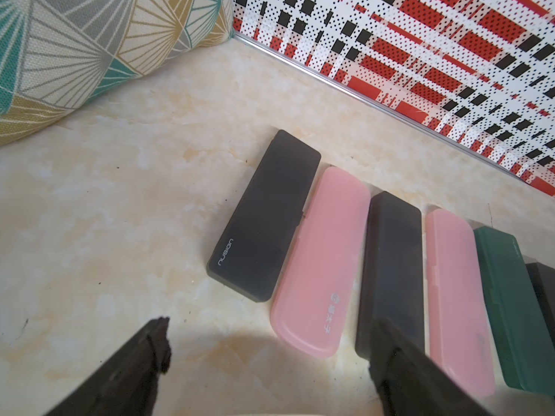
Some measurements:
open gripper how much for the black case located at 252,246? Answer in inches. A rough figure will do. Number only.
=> 3
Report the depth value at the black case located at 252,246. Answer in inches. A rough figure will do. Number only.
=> 10
